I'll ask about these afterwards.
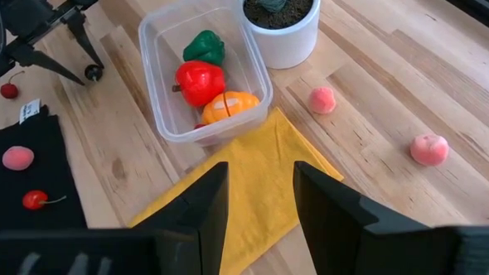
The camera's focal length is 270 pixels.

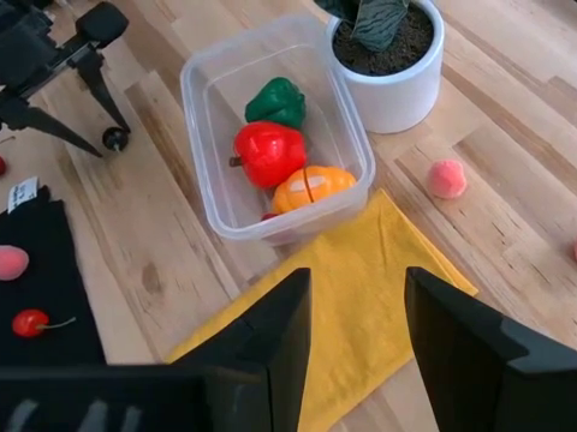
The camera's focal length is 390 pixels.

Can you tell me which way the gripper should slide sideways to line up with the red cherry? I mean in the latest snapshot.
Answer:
left
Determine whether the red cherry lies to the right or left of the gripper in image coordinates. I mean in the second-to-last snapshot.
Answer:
left
